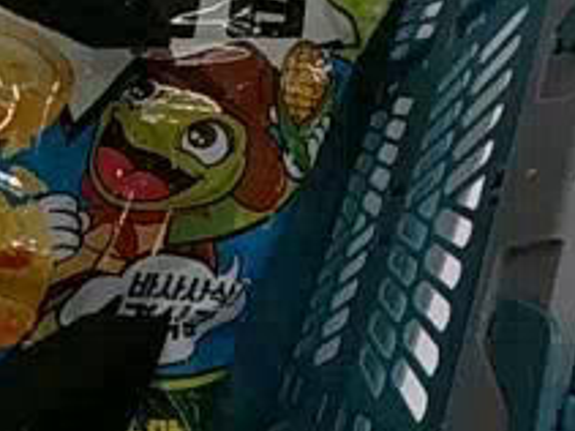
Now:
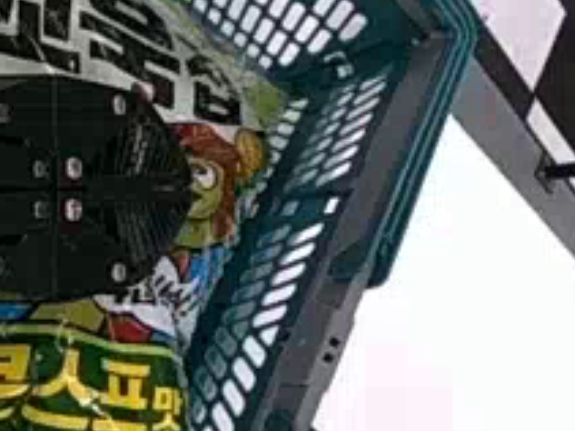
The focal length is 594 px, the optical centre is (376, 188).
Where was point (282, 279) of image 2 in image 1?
[479, 110]
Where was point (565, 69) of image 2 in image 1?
out of view
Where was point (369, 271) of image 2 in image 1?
out of view
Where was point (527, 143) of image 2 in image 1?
out of view
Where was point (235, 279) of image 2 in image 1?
[414, 149]
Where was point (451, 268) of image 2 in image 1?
out of view
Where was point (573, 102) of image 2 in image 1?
out of view
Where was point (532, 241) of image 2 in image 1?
out of view
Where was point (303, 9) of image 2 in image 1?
out of view
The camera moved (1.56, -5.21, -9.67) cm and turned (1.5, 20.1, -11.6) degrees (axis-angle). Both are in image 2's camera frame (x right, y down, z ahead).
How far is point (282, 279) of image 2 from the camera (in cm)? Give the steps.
In image 1: (479, 110)
Lens distortion: small
Without the rotation = (479, 110) rotated by (-1.5, -20.1, 11.6) degrees = (282, 127)
Disparity in y = 127 − 279 = -152 px
Pixels from centre = 127 − 188 = -61 px
Depth = (focal length × move down − pixels from centre × move ahead) ÷ disparity = (594 × (-5.21) − (-61) × (-9.67)) ÷ (-152) = (-3094.74 − 589.87) ÷ (-152) = -3684.61 ÷ (-152) = 24.2 cm
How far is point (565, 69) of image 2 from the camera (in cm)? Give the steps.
In image 1: out of view, so can't triangulate
Estimated depth ≈ 208.8 cm
